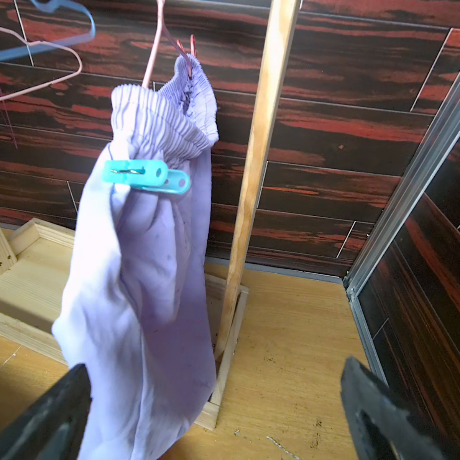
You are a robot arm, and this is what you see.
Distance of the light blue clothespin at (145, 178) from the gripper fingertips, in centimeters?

About 10.2cm.

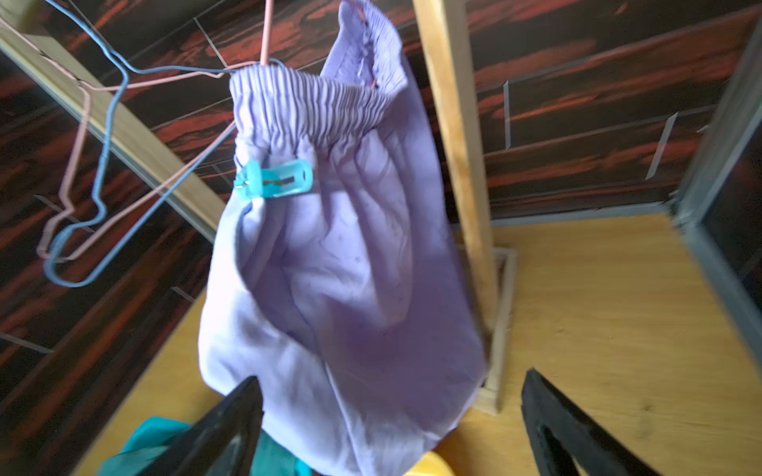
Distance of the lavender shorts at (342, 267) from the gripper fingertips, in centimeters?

About 8.8cm.

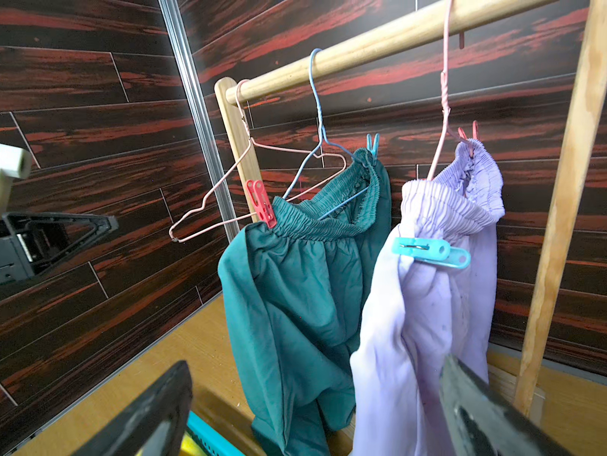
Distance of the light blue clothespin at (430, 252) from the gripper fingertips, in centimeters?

About 11.4cm.

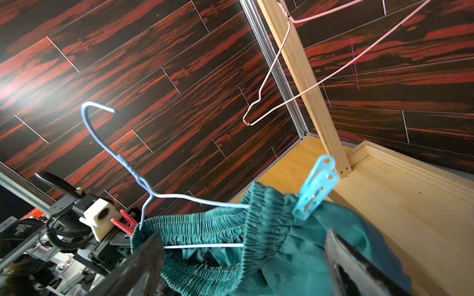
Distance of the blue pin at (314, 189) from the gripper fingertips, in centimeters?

About 7.3cm.

